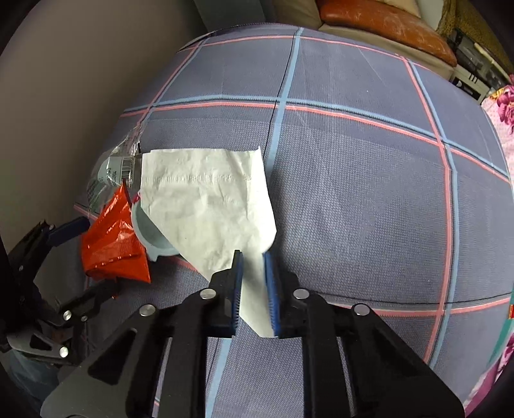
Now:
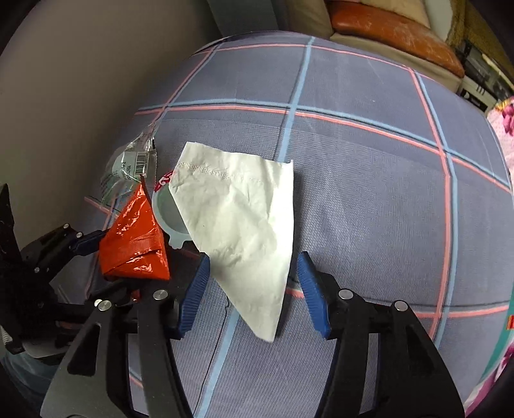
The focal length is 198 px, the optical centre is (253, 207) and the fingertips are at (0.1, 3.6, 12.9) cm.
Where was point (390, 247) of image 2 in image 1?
[389, 246]
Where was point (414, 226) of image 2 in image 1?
[414, 223]
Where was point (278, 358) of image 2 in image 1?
[278, 365]
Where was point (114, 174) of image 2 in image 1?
[100, 181]
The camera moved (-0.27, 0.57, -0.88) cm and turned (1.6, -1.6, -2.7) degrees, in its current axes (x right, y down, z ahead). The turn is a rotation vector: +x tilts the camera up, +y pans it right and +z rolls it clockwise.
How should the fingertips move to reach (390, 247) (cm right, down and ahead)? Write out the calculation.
Match in image 1: (389, 246)
Lens distortion: too large to triangulate
Estimated depth ≈ 11.9 cm
Right of the camera ≈ 10.1 cm
Down from the camera ≈ 3.0 cm
Offset = (right, down, depth) - fingertips = (10.1, 3.0, 11.9) - (0.1, 3.6, 12.9) = (10.0, -0.6, -1.0) cm
Between the fingers? no
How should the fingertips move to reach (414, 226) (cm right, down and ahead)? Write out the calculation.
Match in image 1: (414, 223)
Lens distortion: noticeable, but triangulation still works here
Corrected for the turn = (414, 223) rotated by (-1.6, 1.6, 2.7) degrees = (423, 237)
Disparity in y = 237 - 226 = 11 px
Pixels from centre = 237 - 207 = 30 px
Depth = (focal length · move down - pixels from centre · move ahead) / disparity = (198 · 0.57 - 30 · (-0.88)) / 11 = (112.86 - (-26.4)) / 11 = 139.26 / 11 = 12.7 cm
Right of the camera ≈ 13.7 cm
Down from the camera ≈ 1.6 cm
Offset = (right, down, depth) - fingertips = (13.7, 1.6, 12.7) - (0.1, 3.6, 12.9) = (13.6, -2.0, -0.2) cm
Between the fingers? no
